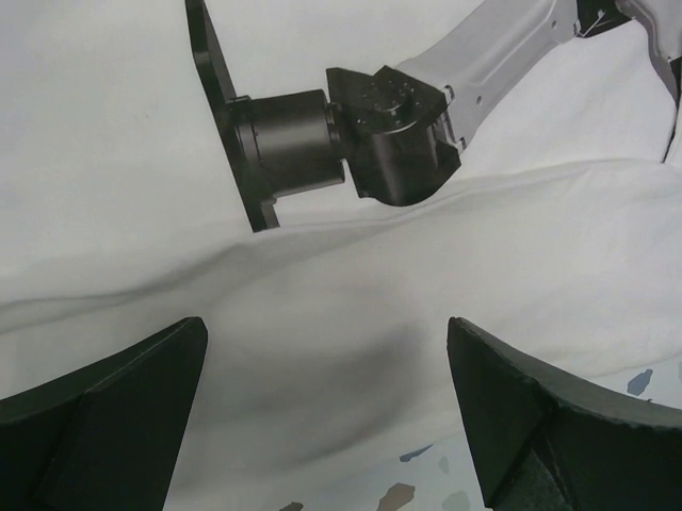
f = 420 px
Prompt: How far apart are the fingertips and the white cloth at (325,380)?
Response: 3.7 cm

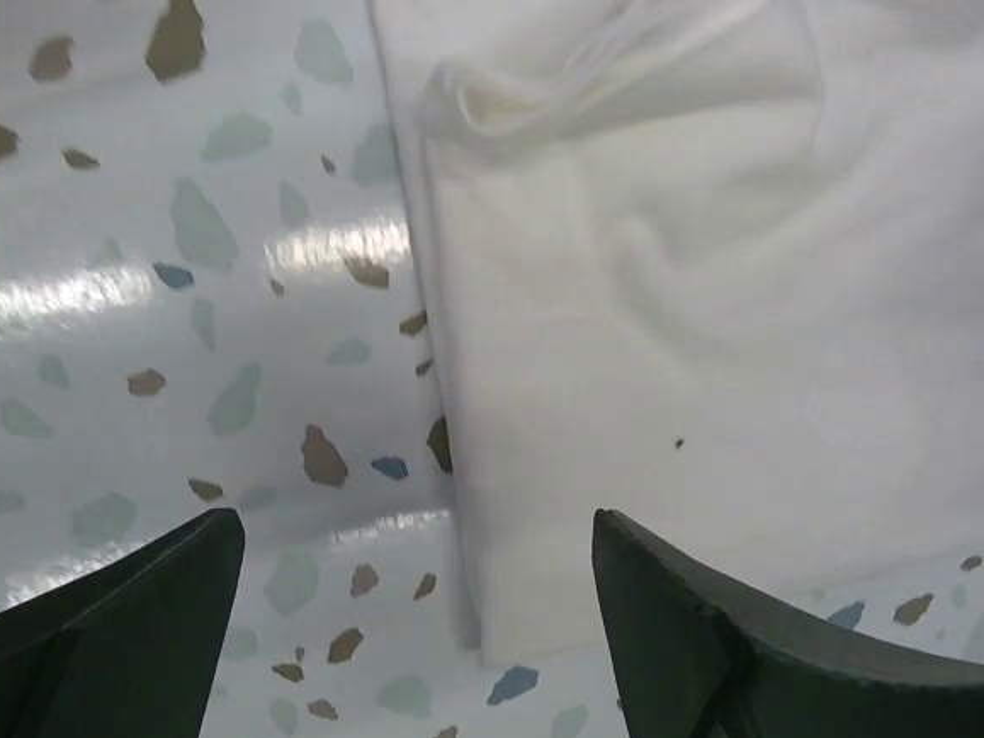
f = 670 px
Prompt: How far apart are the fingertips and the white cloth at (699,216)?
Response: 14.5 cm

